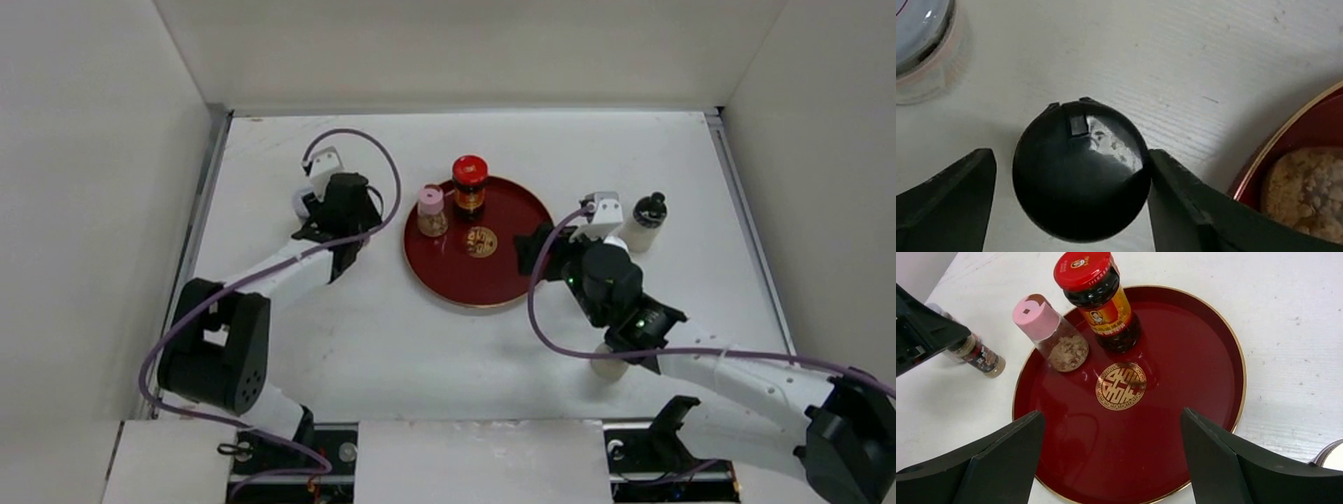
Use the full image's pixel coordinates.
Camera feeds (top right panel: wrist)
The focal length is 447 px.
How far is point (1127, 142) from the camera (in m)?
0.129
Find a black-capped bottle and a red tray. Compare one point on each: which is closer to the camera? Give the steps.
Black-capped bottle: at (1081, 170), depth ~ 12.5 cm
Red tray: at (1330, 110), depth ~ 25.5 cm
Comparison: 12.5 < 25.5
Closer: black-capped bottle
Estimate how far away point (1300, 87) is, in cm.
26.0
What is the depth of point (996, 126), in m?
0.227
